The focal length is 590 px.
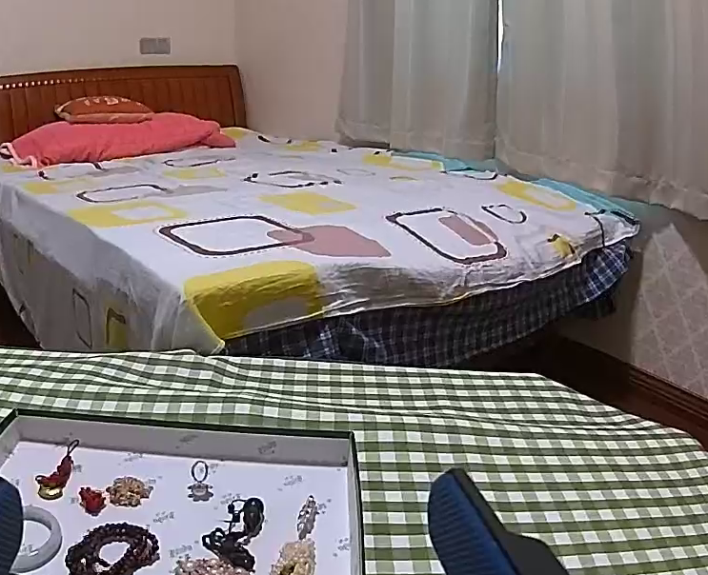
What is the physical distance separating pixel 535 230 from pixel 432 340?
1.662 ft

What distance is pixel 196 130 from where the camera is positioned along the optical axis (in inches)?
94.48

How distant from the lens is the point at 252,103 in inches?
119.36

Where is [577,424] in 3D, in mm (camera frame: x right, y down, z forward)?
(272, 153, 647)

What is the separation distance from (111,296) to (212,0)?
8.333ft

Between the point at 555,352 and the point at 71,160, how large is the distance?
1.90 metres

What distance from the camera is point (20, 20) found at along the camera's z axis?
218.2 cm

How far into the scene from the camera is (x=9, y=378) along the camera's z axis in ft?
1.94

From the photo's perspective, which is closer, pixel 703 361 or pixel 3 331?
pixel 703 361

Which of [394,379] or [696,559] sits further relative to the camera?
[394,379]

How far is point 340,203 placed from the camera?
135.9cm

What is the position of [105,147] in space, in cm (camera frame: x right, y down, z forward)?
(-95.4, -57.1, 210.6)

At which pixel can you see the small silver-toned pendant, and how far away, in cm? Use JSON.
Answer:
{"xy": [200, 484], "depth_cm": 46.4}

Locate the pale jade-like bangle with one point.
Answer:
[43, 537]

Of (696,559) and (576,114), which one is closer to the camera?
(696,559)

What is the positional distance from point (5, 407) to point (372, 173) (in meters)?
1.43

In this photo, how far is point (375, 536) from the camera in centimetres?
43.7

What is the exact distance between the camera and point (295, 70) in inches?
107.43

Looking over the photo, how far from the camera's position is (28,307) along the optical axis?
1422 millimetres
